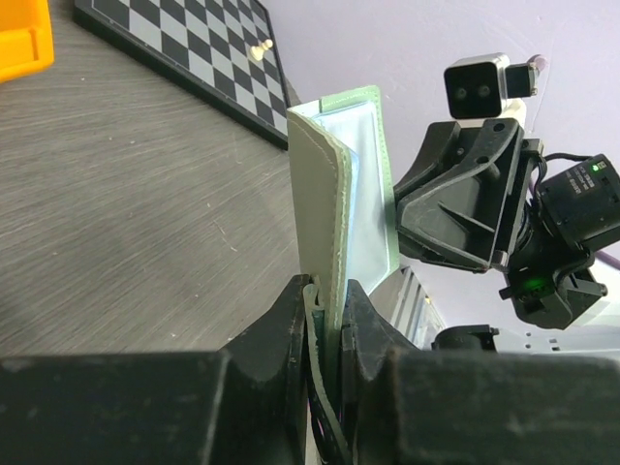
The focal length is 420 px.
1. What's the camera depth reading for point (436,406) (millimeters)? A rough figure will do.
roughly 31mm
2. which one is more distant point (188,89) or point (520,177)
point (188,89)
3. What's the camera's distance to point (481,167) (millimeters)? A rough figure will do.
roughly 247mm
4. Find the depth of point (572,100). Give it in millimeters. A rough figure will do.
roughly 623mm
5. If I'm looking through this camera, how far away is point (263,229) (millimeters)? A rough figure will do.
roughly 489mm
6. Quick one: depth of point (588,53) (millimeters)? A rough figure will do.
roughly 596mm
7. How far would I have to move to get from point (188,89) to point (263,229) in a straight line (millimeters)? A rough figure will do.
roughly 179mm
